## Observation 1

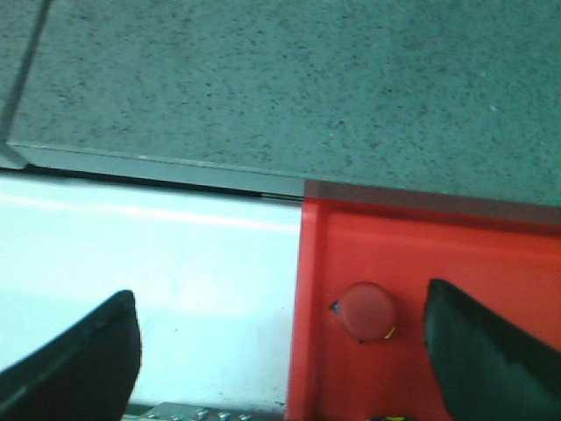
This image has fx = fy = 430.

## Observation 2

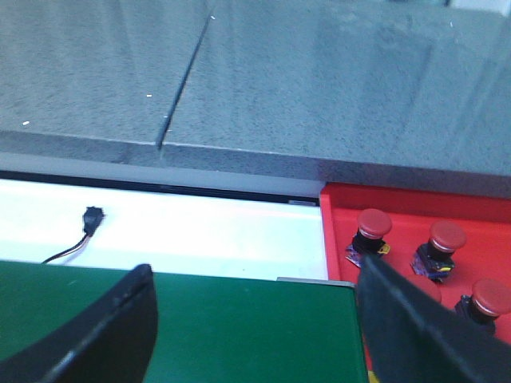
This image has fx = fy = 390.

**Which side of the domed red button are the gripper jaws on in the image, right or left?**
left

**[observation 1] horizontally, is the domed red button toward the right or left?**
right

